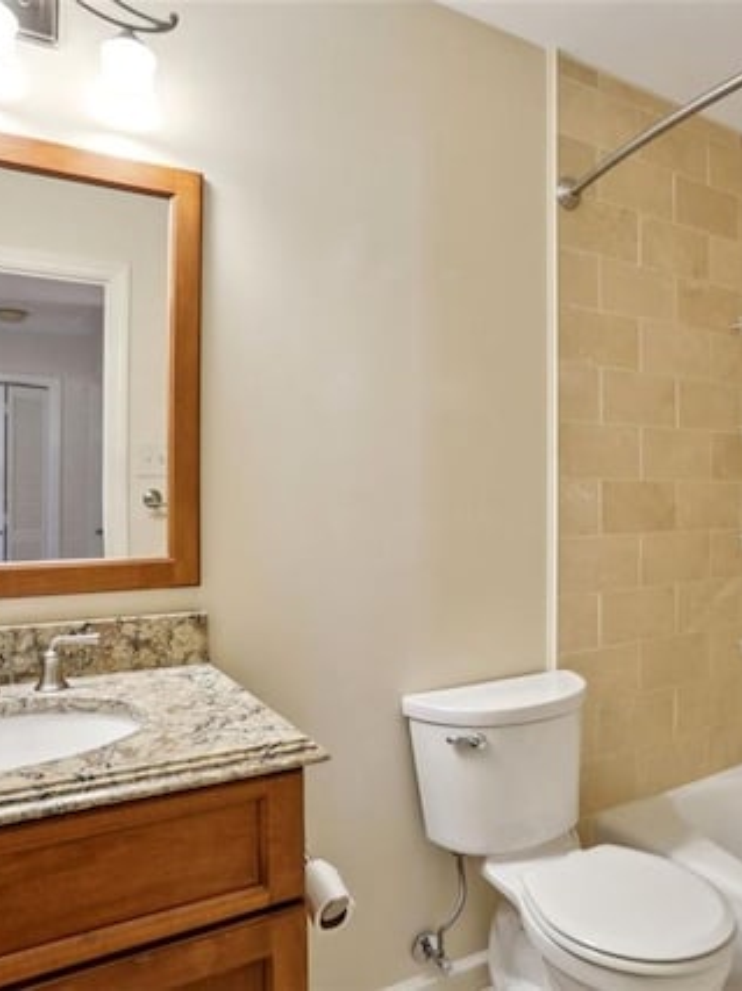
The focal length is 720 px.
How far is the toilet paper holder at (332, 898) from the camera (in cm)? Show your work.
Edge pixels: (313, 856), (332, 930)
Actual size ≈ 11.4 cm
Apparent size = √((332 - 313)² + (930 - 856)²) = 76 px
Depth = focal length · actual size / apparent size = 720 · 11.4 / 76 = 108.0 cm
